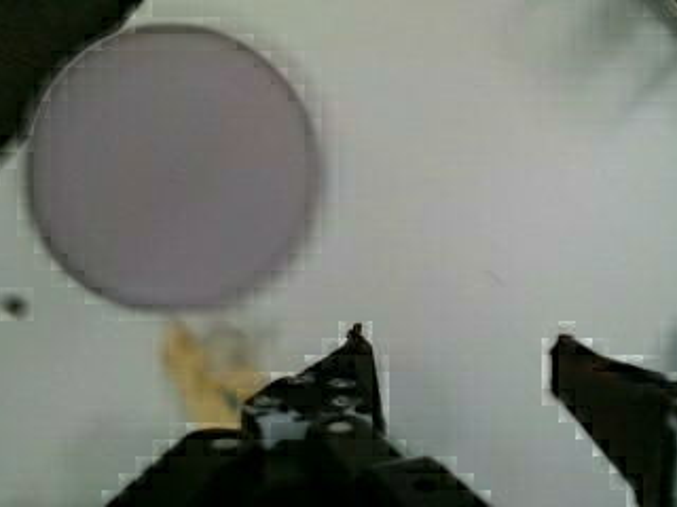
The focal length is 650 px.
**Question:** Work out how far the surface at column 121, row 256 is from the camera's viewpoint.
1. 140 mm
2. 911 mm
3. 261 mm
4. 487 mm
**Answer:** 4. 487 mm

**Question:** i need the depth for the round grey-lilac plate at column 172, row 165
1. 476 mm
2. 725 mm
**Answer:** 1. 476 mm

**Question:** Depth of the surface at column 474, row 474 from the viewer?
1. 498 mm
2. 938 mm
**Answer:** 1. 498 mm

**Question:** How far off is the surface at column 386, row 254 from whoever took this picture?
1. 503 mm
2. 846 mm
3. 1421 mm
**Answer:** 1. 503 mm

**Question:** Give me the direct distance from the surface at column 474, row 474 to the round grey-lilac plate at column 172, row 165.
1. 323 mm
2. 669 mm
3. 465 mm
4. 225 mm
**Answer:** 1. 323 mm

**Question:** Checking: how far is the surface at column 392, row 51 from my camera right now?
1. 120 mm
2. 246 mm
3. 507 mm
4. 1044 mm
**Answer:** 3. 507 mm

